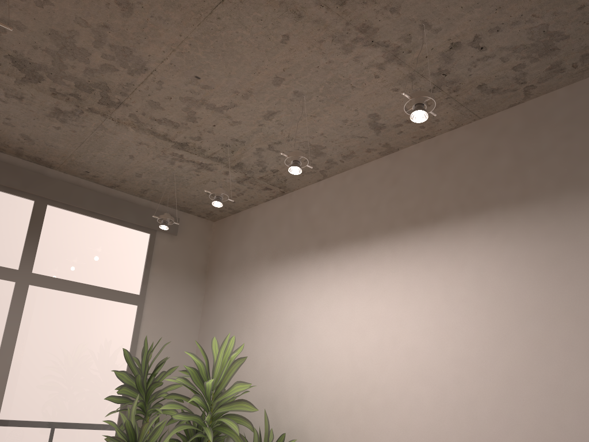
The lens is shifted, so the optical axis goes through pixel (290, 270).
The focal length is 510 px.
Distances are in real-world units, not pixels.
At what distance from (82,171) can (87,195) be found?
0.71ft

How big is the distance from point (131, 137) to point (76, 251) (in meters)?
1.29

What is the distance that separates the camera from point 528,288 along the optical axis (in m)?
2.48

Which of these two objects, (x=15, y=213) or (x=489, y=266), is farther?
(x=15, y=213)

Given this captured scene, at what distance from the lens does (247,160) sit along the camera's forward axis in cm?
378

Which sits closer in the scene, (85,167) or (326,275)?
(326,275)

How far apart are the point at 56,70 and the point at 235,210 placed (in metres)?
2.21

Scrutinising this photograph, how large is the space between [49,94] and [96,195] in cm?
142

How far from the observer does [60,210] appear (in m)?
4.31

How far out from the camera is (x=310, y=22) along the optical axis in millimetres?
2313

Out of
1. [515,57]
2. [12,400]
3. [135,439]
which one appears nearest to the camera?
[515,57]

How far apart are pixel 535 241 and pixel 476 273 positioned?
341mm

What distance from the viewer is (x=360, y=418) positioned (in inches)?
123

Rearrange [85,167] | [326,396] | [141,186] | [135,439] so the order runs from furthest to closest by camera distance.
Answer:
1. [141,186]
2. [85,167]
3. [135,439]
4. [326,396]

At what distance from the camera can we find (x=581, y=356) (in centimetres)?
223

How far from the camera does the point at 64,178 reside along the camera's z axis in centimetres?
437

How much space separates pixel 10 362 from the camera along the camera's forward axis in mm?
3928

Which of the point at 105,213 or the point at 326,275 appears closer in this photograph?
the point at 326,275

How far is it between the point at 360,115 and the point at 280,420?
2192 mm

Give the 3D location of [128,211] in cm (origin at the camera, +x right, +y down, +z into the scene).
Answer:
(-148, -54, 464)

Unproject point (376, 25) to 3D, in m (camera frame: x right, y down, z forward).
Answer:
(0.39, -1.11, 2.29)

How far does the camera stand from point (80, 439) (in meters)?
4.18

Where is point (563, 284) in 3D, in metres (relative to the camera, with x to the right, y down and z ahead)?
(1.27, 0.07, 2.36)
